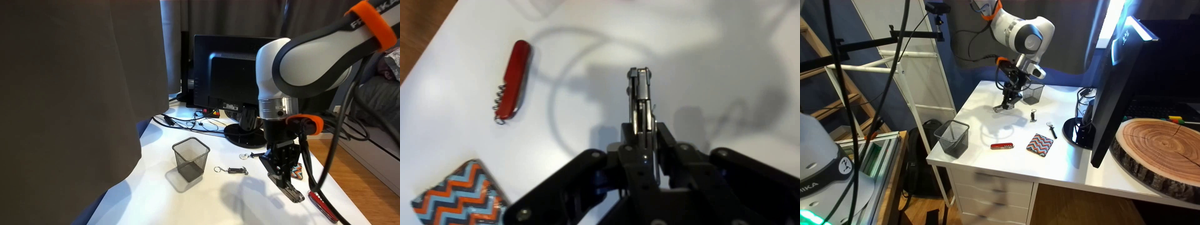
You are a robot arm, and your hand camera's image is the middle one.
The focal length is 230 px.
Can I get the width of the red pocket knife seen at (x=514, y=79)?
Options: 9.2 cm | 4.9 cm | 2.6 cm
2.6 cm

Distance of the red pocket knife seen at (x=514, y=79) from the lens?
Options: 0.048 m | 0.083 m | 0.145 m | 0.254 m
0.254 m

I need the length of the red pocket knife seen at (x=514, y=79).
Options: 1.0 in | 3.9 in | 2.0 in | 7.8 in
3.9 in

